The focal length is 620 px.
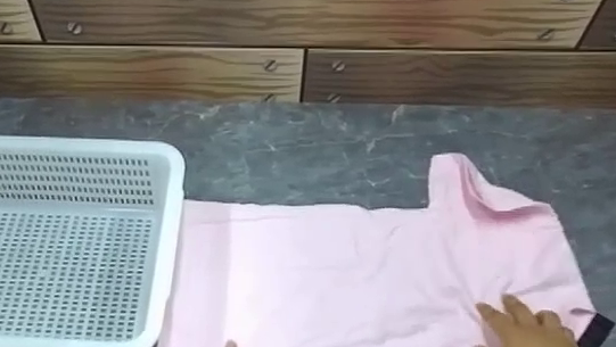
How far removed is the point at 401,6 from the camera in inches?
31.33

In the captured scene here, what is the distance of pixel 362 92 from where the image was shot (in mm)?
914

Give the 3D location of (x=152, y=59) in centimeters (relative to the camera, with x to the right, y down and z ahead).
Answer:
(-21.8, -16.0, 85.2)

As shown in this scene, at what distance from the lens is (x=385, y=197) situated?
832 millimetres

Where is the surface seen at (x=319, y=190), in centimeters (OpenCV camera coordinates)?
(1.4, 2.3, 83.6)

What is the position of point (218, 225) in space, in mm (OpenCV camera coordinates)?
(-115, 67, 787)

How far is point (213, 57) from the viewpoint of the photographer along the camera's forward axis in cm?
85.6

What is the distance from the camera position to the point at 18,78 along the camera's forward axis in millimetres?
872

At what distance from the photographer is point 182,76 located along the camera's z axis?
2.876 ft

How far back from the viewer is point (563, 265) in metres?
0.788

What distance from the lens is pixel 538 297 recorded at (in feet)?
2.474

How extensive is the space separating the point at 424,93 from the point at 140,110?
0.412m

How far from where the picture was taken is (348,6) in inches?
31.23

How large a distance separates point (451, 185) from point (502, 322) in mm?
208
